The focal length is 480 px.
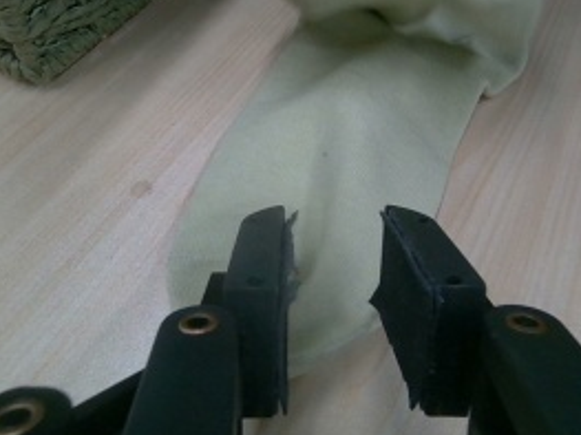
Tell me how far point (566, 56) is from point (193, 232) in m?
0.184

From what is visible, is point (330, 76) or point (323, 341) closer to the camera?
point (323, 341)

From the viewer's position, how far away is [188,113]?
0.531 ft

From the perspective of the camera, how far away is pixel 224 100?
0.549 feet

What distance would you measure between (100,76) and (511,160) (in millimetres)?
148

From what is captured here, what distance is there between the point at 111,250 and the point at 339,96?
9.1 cm

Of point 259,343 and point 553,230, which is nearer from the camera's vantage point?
point 259,343

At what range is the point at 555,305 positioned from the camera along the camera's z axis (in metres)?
0.142

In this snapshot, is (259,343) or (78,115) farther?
(78,115)

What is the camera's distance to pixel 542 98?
192 mm

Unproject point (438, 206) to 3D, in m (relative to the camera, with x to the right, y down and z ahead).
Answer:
(0.047, -0.004, 0.153)

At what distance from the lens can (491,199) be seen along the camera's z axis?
0.161 meters

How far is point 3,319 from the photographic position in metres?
0.119

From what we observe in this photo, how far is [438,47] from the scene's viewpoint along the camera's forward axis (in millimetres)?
190

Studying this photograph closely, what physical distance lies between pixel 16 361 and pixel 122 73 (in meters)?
0.100

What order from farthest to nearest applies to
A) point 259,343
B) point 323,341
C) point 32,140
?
1. point 32,140
2. point 323,341
3. point 259,343

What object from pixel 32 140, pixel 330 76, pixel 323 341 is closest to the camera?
pixel 323 341

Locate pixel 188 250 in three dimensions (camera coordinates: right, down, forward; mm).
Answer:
(-27, 9, 129)

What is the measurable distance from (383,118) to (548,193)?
6.3cm

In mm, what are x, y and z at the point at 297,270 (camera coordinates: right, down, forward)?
(2, 13, 122)

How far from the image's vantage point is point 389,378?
12.4cm

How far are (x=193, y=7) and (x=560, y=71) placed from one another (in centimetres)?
15.6

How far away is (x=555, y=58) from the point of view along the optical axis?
0.208 meters
